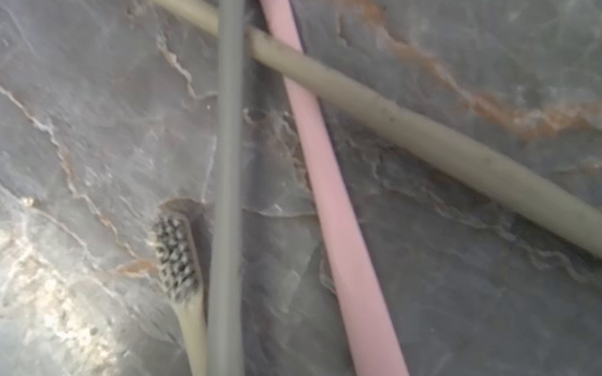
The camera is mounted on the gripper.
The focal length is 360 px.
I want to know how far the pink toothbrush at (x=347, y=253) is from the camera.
Roughly 9.8 cm
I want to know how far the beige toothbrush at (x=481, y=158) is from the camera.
Roughly 10.8 cm
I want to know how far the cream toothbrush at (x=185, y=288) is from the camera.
Roughly 8.8 cm
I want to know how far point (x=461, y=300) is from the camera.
Roughly 10.9 cm
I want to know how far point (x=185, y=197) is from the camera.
Roughly 9.2 cm
